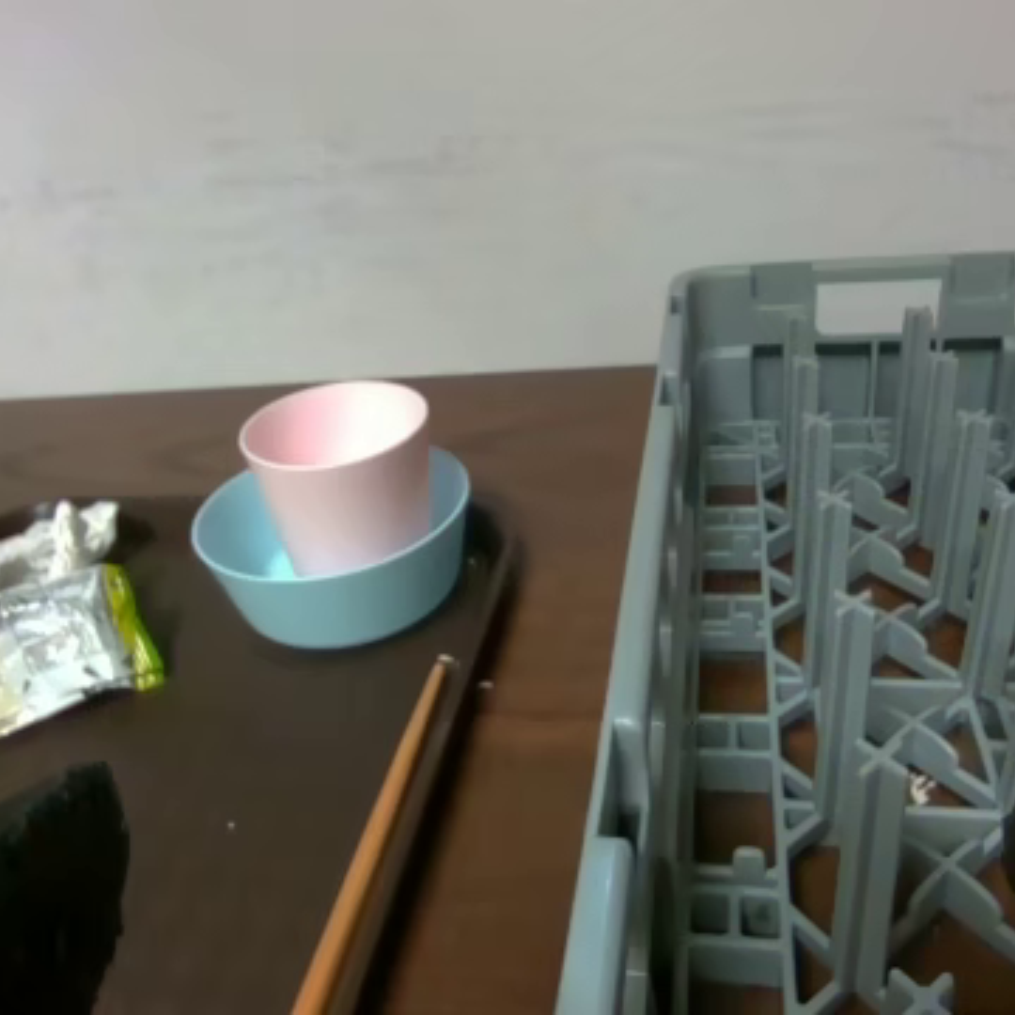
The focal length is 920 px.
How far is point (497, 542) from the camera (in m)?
0.435
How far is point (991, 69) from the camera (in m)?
0.509
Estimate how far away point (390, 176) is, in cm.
56.8
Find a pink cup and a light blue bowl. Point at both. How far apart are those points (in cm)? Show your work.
Pink cup: pixel (328, 494), depth ≈ 34.5 cm
Light blue bowl: pixel (334, 610), depth ≈ 36.0 cm
Offset in the image plane ≈ 4.5 cm
Depth offset = 36.0 - 34.5 = 1.5 cm
Total distance = sqrt(offset in the image plane^2 + depth offset^2) = sqrt(4.5^2 + 1.5^2) = 4.7 cm
